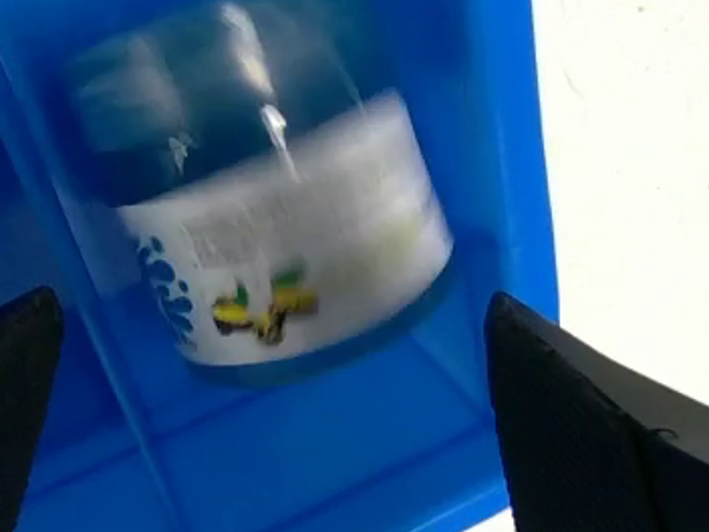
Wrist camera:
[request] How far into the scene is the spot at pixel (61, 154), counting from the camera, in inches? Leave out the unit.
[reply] 7.5
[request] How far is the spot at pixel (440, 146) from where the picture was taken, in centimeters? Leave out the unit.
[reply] 16.8
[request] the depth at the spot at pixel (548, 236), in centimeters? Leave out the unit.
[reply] 17.0
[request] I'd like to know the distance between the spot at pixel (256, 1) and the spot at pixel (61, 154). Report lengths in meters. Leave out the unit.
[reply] 0.070
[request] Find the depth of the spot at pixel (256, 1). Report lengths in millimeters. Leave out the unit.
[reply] 152
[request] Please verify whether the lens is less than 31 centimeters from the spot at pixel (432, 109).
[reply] yes
